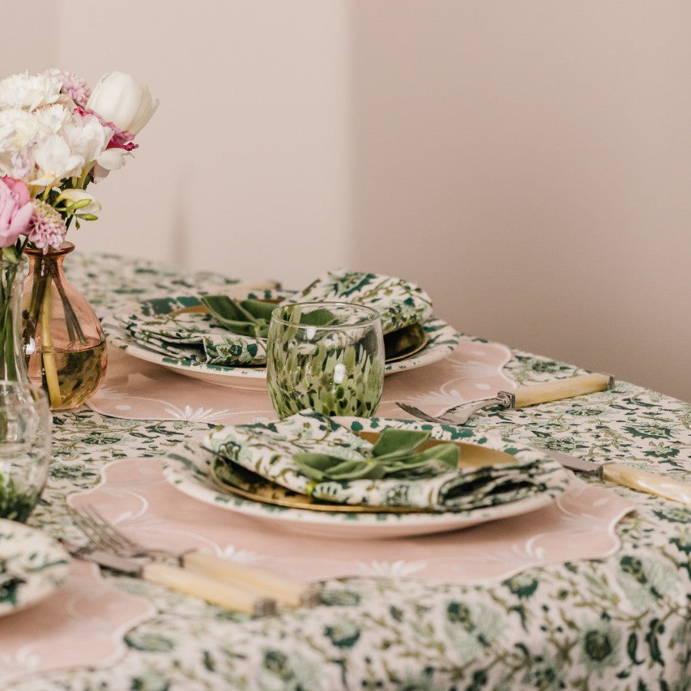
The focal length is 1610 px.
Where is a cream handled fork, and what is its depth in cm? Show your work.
Location: (195, 569)
Opposite edges: (76, 522), (314, 603)
Span in the image = sqrt((314 - 76)^2 + (603 - 522)^2) = 251 px
True span ≈ 15.4 cm
Distance = focal length * true span / span in the image = 1610 * 15.4 / 251 = 98.8 cm
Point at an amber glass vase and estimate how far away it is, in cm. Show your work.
Location: (61, 333)
Opposite edges: (40, 250), (75, 406)
Span in the image = sqrt((75 - 40)^2 + (406 - 250)^2) = 160 px
True span ≈ 13.1 cm
Distance = focal length * true span / span in the image = 1610 * 13.1 / 160 = 131.8 cm
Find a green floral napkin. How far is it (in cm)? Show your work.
Location: (356, 459)
Opposite edges: (202, 442), (562, 488)
Span in the image = sqrt((562 - 202)^2 + (488 - 442)^2) = 363 px
True span ≈ 24.5 cm
Distance = focal length * true span / span in the image = 1610 * 24.5 / 363 = 108.7 cm
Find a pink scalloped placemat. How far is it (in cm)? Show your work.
Location: (343, 559)
Opposite edges: (72, 502), (619, 547)
Span in the image = sqrt((619 - 72)^2 + (547 - 502)^2) = 549 px
True span ≈ 36.3 cm
Distance = focal length * true span / span in the image = 1610 * 36.3 / 549 = 106.5 cm
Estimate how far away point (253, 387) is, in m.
1.423
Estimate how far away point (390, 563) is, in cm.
103.0
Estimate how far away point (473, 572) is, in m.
1.019
